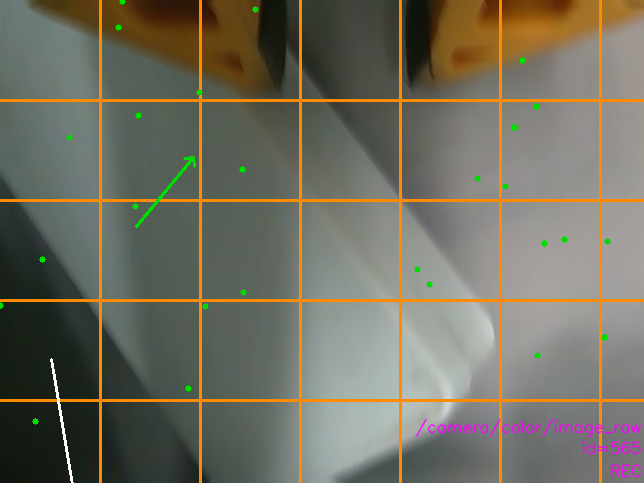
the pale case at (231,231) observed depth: 10.2 centimetres
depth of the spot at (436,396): 8.6 centimetres
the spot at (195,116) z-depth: 10.2 centimetres
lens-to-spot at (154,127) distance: 10.8 centimetres
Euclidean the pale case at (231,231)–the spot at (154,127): 2.6 centimetres
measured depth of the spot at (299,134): 9.8 centimetres
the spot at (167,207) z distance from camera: 11.0 centimetres
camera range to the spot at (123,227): 11.7 centimetres
